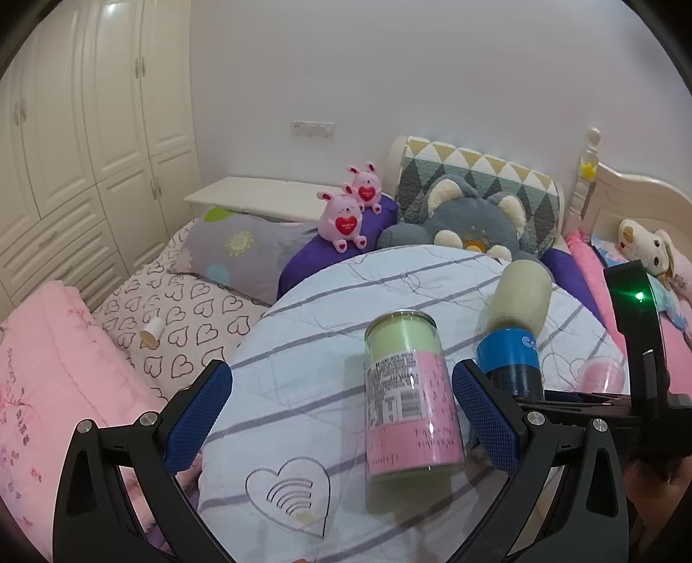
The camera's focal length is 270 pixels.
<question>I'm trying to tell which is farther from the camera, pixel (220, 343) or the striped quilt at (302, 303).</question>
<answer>pixel (220, 343)</answer>
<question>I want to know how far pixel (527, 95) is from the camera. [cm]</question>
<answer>66.5 centimetres</answer>
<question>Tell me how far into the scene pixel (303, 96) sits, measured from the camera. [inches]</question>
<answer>42.2 inches</answer>
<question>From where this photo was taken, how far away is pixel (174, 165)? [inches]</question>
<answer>55.0 inches</answer>
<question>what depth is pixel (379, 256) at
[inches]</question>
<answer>15.6 inches</answer>
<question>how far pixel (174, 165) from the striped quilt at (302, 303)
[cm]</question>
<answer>172.3 centimetres</answer>
